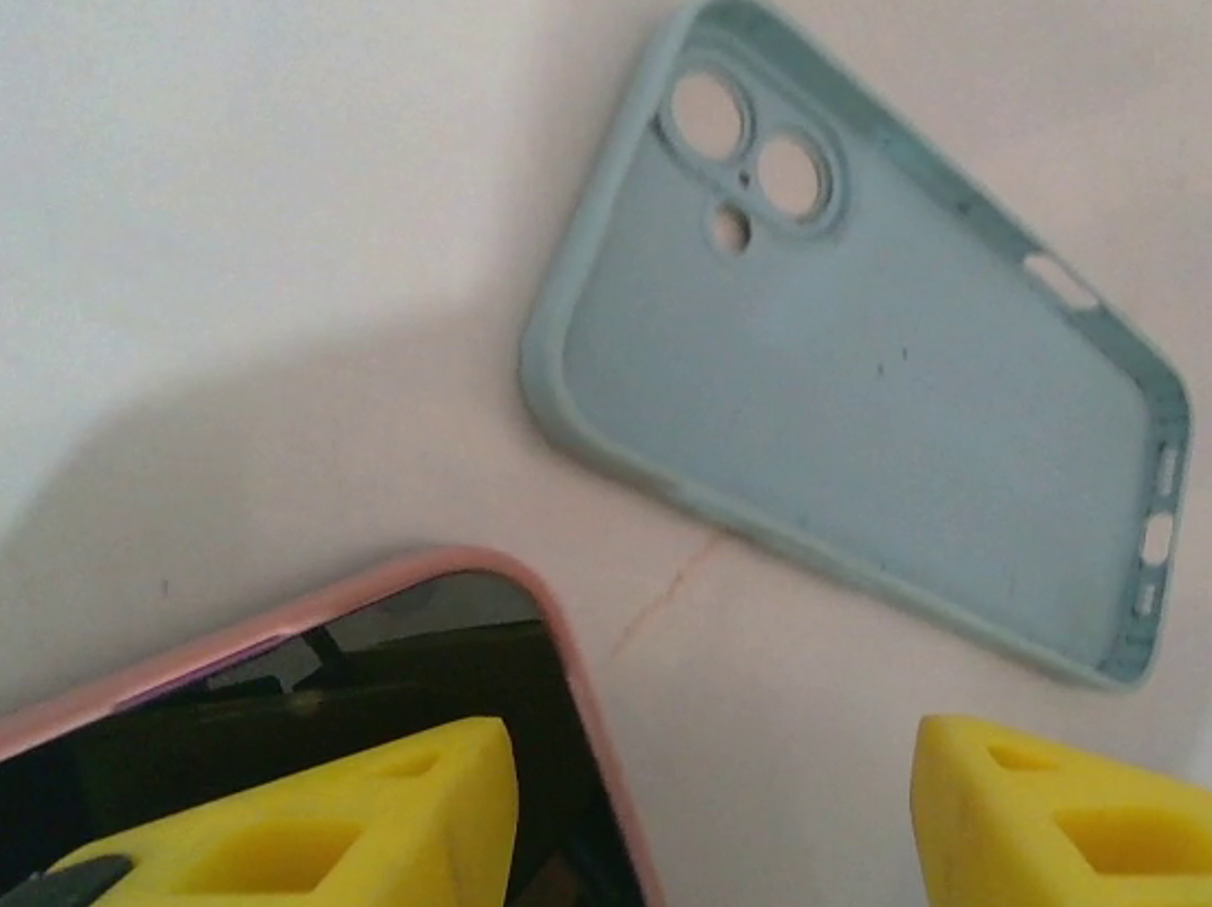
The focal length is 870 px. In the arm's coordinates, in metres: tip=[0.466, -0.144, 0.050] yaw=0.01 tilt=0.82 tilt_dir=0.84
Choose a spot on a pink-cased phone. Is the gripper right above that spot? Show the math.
Pink-cased phone: pixel (38, 724)
Going straight down, the gripper lands at: (611, 726)
Error right in the picture ≈ -0.060 m
Error up in the picture ≈ 0.007 m
Picture right, in the arm's axes = (cos(yaw), sin(yaw)) = (cos(0.01), sin(0.01)) = (1.000, 0.010)
Picture up, in the arm's axes = (-sin(yaw), cos(yaw)) = (-0.010, 1.000)
Move = error right · picture right + error up · picture up = -0.060 · (1.000, 0.010) + 0.007 · (-0.010, 1.000) = (-0.060, 0.006) m
Target = tip + move = (0.466, -0.144) + (-0.060, 0.006) = (0.406, -0.138) m
Length of the move = √((-0.060)² + 0.006²) = 0.060 m
Lined up (within 0.02 m)? 0.060 ≥ 0.02, so no
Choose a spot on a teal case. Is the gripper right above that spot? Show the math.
Teal case: pixel (870, 382)
Going straight down, the gripper lands at: (611, 726)
Error right in the picture ≈ 0.051 m
Error up in the picture ≈ 0.049 m
Picture right, in the arm's axes = (cos(yaw), sin(yaw)) = (cos(0.01), sin(0.01)) = (1.000, 0.010)
Picture up, in the arm's axes = (-sin(yaw), cos(yaw)) = (-0.010, 1.000)
Move = error right · picture right + error up · picture up = 0.051 · (1.000, 0.010) + 0.049 · (-0.010, 1.000) = (0.051, 0.050) m
Target = tip + move = (0.466, -0.144) + (0.051, 0.050) = (0.517, -0.094) m
Length of the move = √(0.051² + 0.050²) = 0.071 m
Lined up (within 0.02 m)? 0.071 ≥ 0.02, so no
